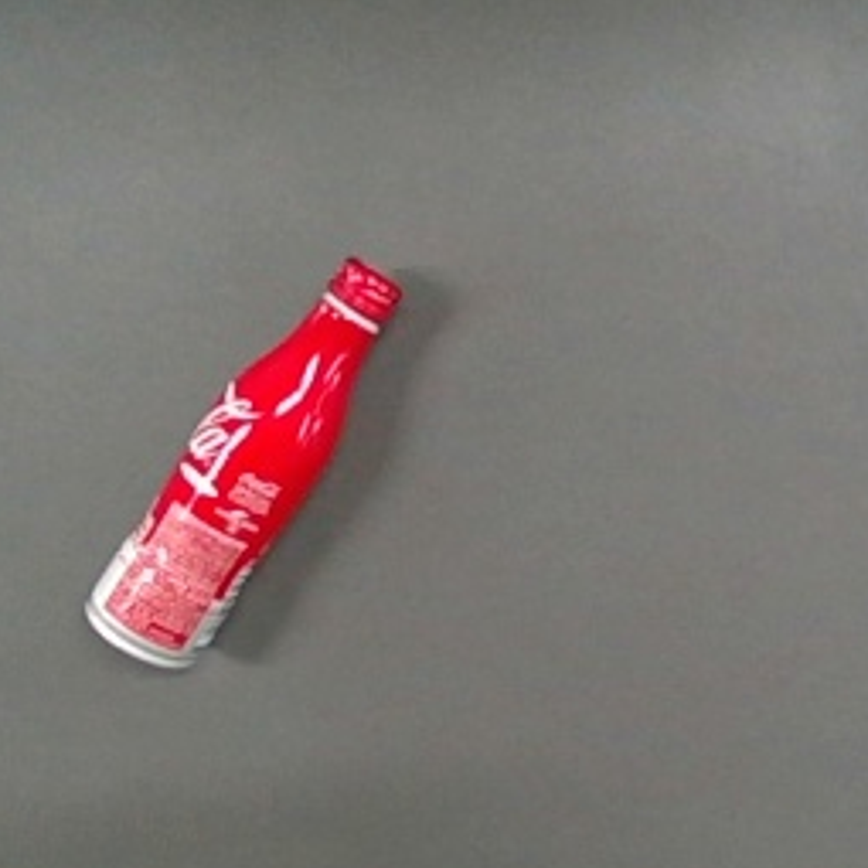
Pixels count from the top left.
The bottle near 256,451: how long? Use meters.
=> 0.188 m or so.
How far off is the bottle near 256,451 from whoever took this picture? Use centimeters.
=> I'd say 53.2 cm.
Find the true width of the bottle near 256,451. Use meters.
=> 0.052 m
